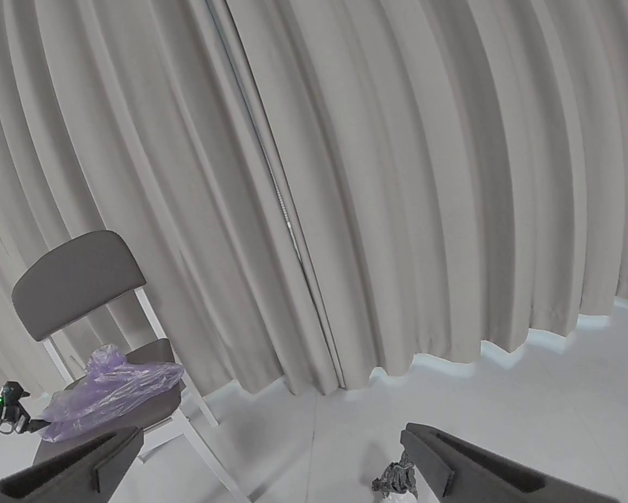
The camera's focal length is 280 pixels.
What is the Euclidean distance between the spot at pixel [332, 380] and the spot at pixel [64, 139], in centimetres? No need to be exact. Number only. 132
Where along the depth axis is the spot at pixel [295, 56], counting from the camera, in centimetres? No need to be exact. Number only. 69
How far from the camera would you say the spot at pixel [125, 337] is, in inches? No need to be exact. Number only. 37
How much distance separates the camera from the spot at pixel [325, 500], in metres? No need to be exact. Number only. 0.56
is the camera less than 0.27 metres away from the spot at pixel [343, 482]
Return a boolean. False
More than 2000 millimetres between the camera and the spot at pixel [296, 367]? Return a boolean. False
